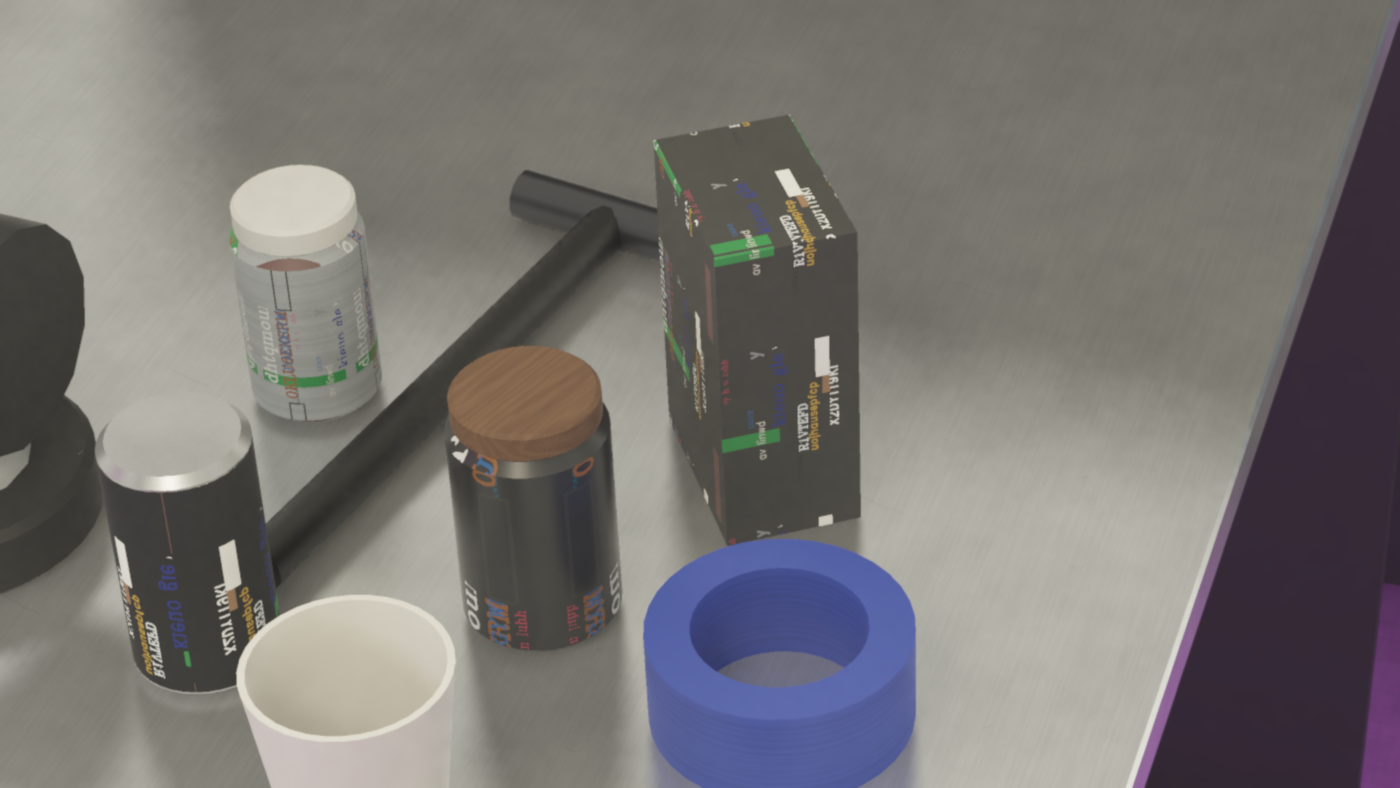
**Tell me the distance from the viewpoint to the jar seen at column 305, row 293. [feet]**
Somewhere near 5.1 ft.

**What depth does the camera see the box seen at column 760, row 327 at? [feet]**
The depth is 4.8 ft.

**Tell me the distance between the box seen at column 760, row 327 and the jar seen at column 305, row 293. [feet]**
About 0.8 ft apart.

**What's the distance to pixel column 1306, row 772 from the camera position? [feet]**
The camera is 8.2 ft from pixel column 1306, row 772.

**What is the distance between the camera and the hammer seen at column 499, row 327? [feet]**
It's roughly 5.4 ft from the lens.

